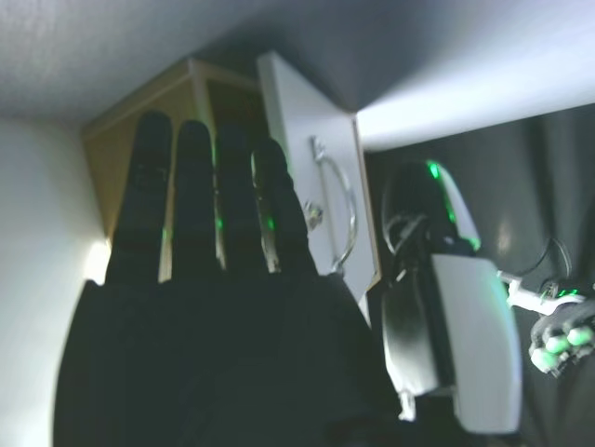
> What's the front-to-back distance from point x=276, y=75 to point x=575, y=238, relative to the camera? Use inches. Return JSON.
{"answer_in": 19.7}
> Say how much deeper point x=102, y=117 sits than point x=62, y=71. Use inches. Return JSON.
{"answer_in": 3.4}
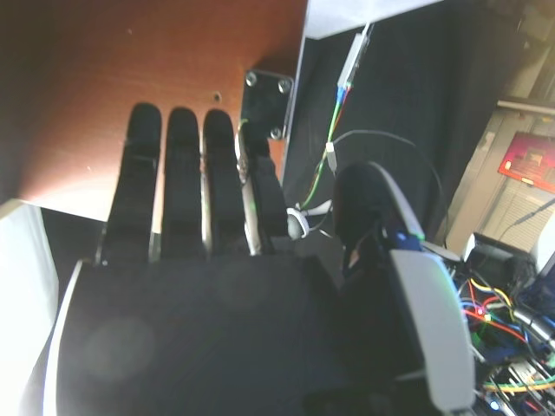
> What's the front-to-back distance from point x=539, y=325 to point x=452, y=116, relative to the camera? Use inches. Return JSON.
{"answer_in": 29.5}
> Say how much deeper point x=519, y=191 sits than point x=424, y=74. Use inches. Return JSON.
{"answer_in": 59.3}
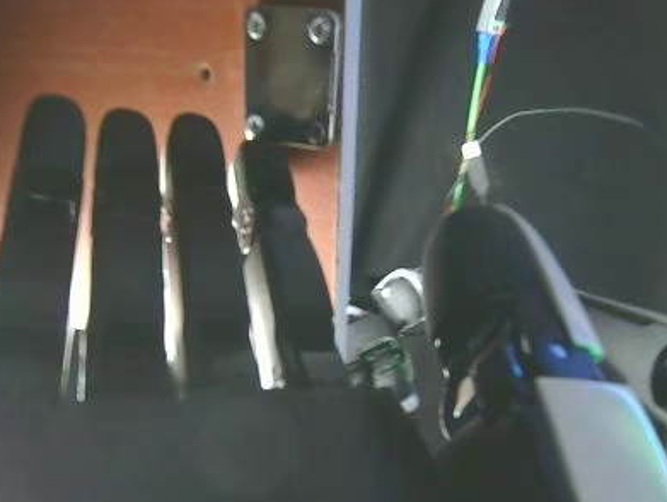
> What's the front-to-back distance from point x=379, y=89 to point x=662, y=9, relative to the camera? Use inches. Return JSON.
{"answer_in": 6.0}
